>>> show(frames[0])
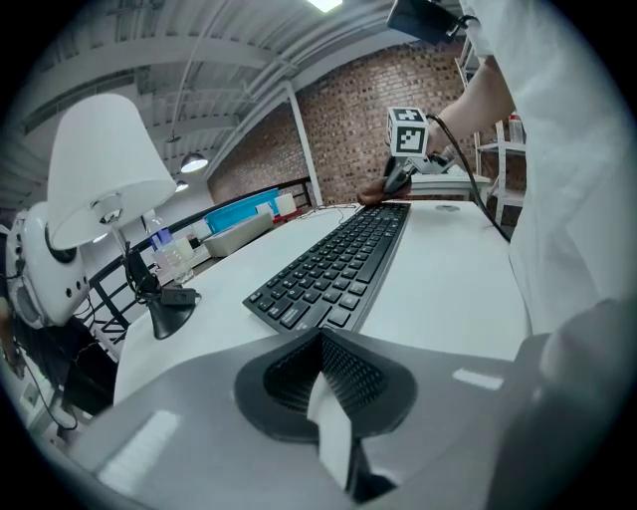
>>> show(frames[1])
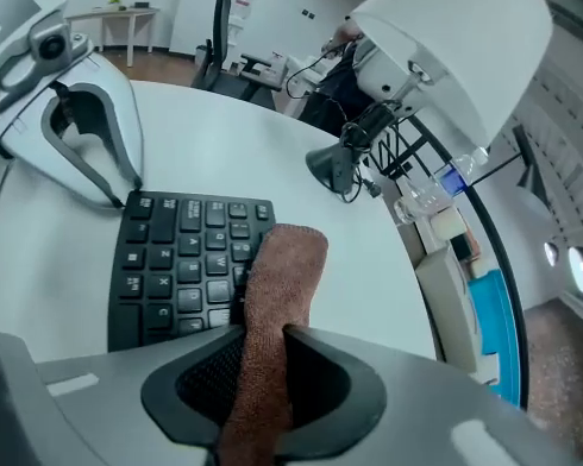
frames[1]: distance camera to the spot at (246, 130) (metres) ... 0.248
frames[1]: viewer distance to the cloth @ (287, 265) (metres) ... 0.116
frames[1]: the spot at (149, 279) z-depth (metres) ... 0.089
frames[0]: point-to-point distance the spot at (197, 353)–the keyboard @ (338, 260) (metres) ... 0.212
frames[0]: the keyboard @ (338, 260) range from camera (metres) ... 0.199
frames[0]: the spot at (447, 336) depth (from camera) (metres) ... 0.089
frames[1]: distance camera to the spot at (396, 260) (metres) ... 0.285
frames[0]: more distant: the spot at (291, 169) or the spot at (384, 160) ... spot at (291, 169)
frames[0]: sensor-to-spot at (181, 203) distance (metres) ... 3.695
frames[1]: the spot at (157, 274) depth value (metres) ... 0.094
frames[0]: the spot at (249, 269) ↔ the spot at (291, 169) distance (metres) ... 2.738
